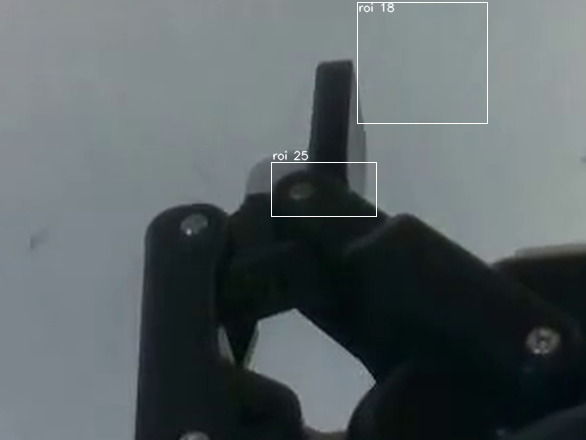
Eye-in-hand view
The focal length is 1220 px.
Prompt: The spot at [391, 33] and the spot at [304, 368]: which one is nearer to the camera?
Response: the spot at [391, 33]

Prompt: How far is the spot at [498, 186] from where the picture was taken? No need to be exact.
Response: 49 cm

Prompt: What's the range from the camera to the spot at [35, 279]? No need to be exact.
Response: 54 cm

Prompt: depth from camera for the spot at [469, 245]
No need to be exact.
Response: 51 cm

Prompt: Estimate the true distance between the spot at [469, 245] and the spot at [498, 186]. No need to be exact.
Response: 3 cm

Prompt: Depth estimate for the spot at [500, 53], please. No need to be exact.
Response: 45 cm

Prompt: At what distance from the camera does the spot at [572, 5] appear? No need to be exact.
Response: 43 cm

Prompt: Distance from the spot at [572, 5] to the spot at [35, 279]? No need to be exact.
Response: 26 cm

